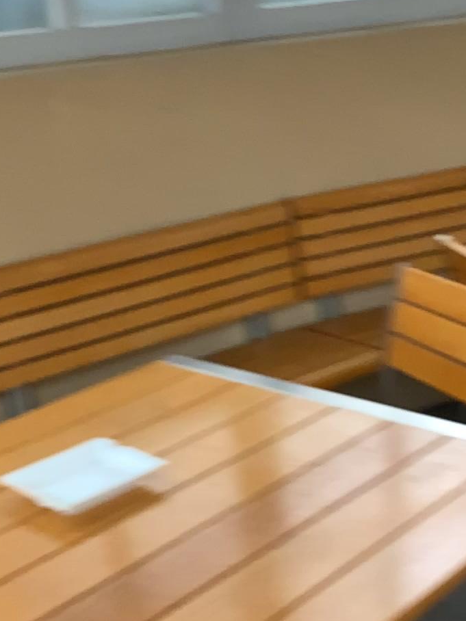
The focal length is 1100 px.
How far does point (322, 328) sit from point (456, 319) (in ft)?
3.69

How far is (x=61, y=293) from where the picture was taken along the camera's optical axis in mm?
2891

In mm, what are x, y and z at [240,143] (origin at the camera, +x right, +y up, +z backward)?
(22, 491, -3267)

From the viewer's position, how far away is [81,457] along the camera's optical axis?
172 cm

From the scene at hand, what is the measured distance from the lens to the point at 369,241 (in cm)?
351

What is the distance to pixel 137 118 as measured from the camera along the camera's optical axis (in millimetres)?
3053

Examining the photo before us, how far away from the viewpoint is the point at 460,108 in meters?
3.65

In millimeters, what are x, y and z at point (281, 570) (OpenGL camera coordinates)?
(62, -330, -1391)

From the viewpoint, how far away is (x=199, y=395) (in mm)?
1961

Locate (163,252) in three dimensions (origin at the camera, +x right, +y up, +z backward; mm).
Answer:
(-194, 163, -3071)

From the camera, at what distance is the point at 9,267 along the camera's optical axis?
2818mm

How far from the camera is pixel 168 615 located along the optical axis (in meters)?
1.30

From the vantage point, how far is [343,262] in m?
3.47
